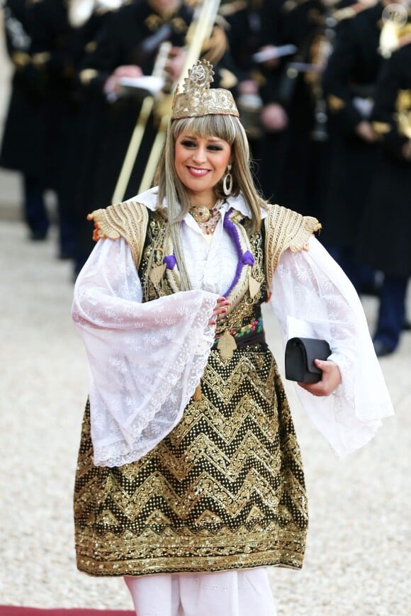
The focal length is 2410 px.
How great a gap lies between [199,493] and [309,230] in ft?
2.34

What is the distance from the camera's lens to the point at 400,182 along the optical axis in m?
13.1

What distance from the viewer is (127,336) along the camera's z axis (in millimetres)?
5589

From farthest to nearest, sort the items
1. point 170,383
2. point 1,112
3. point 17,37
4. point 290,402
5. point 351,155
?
point 1,112 > point 17,37 > point 351,155 > point 290,402 > point 170,383

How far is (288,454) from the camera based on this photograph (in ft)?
19.8

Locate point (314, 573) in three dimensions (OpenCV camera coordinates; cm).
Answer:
(35, 84, 767)

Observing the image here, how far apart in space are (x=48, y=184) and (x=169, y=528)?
1395 centimetres

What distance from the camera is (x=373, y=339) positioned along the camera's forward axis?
525 inches

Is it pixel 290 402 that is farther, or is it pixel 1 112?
pixel 1 112

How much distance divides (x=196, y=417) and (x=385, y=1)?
8.45 meters

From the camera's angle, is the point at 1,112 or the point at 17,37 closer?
the point at 17,37

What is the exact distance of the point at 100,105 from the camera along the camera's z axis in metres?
15.5

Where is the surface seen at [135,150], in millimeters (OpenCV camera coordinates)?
(-404, -911, 13985)

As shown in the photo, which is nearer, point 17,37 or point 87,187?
point 87,187

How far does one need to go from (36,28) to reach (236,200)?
12.6m

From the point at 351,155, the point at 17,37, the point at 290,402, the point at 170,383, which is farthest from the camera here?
the point at 17,37

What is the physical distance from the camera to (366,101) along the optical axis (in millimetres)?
14059

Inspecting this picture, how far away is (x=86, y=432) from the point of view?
19.0ft

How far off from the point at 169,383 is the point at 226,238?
45 cm

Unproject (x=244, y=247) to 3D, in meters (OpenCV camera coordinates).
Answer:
(0.09, -0.14, 5.77)

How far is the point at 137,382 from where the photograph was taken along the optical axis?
5611 millimetres

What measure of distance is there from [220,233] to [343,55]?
330 inches

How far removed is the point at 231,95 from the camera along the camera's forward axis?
5.78 meters
